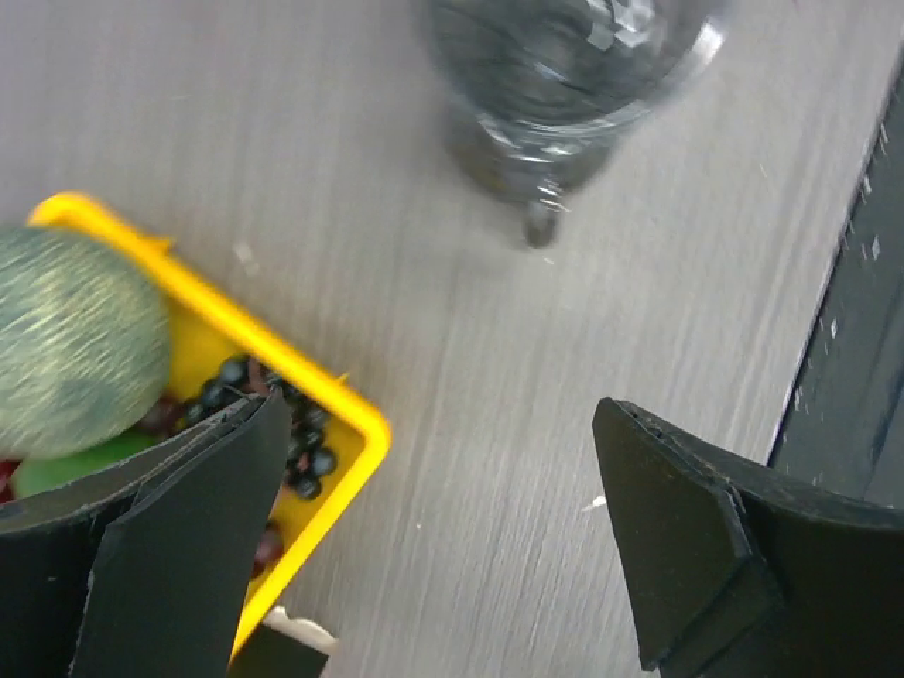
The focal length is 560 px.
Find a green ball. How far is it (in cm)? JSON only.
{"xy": [86, 349], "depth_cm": 25.7}
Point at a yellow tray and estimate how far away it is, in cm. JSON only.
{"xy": [362, 438], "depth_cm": 34.7}
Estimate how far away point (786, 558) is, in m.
0.068
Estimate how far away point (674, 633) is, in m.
0.100
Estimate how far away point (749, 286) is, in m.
0.354
